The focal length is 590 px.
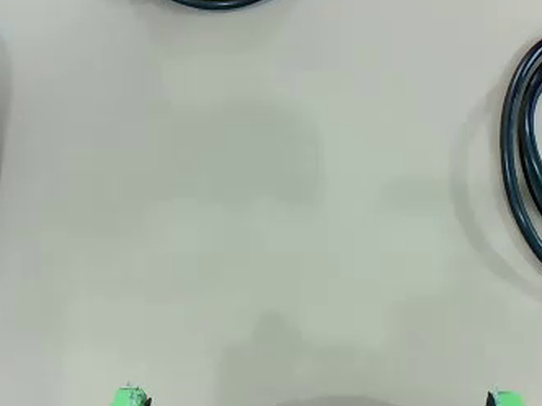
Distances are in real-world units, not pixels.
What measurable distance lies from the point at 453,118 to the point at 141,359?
184 mm

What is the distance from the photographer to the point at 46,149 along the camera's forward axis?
252 millimetres

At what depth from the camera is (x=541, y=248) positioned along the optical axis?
265 mm

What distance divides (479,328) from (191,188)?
147 mm

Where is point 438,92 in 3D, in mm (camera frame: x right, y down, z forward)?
(82, -55, 280)

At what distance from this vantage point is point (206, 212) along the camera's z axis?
0.839 ft

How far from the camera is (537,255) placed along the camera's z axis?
0.878 feet

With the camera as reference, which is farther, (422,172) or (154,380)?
(422,172)

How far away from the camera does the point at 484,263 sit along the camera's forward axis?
0.267m

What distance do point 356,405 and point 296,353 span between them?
0.036 meters

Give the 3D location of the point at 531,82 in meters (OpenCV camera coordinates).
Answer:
(0.134, -0.064, 0.282)

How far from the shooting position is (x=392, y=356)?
0.833ft

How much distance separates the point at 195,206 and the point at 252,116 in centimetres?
4.8

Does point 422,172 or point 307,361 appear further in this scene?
point 422,172

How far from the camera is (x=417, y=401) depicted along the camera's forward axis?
0.251 m

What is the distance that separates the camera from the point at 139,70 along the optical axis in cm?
26.4

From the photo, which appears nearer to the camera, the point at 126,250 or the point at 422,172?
the point at 126,250

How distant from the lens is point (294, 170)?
10.38 inches

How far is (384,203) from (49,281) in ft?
0.502

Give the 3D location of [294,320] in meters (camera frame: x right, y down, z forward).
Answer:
(0.010, 0.051, 0.252)

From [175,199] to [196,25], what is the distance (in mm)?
85
